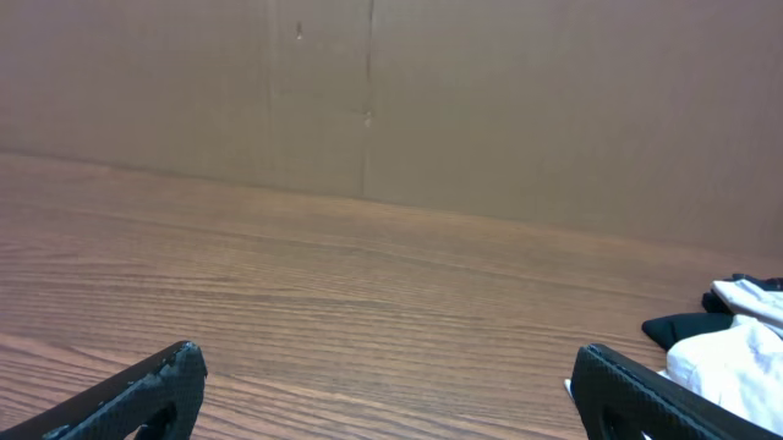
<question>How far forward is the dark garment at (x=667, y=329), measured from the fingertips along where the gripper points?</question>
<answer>about 23.7 centimeters</answer>
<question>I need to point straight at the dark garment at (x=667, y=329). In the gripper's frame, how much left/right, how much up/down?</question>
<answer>27.3 centimeters to the right / 18.9 centimeters down</answer>
